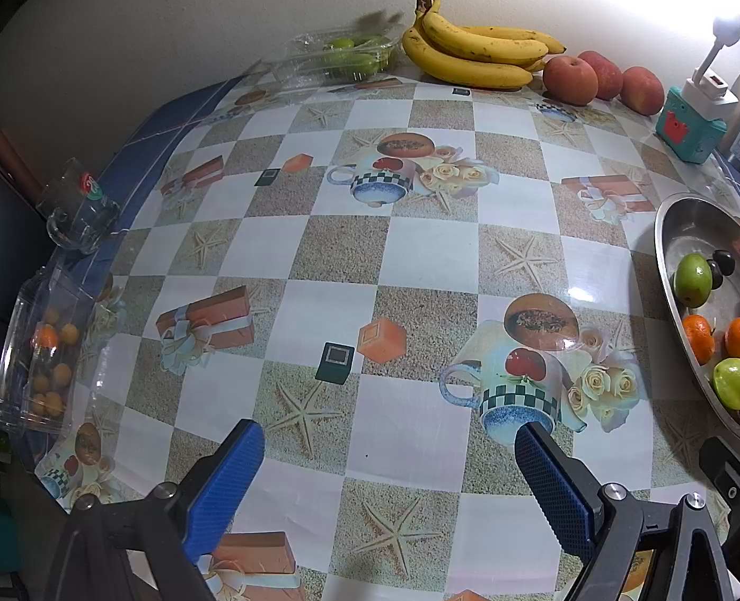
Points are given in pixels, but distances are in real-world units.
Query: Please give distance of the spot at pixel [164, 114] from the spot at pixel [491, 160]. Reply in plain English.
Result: distance from the spot at pixel [164, 114] to the spot at pixel [491, 160] is roughly 62.7 cm
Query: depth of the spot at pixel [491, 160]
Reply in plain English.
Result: The spot at pixel [491, 160] appears at a camera distance of 26.5 cm.
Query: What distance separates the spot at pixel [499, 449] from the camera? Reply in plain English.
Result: The spot at pixel [499, 449] appears at a camera distance of 16.0 cm.
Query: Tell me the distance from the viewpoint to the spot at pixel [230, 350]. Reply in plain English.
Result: Relative to the camera, the spot at pixel [230, 350] sits at a depth of 21.5 cm.
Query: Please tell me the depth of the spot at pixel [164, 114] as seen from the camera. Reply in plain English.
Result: The z-distance from the camera to the spot at pixel [164, 114] is 48.5 cm.
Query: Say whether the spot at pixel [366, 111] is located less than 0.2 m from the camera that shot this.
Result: No
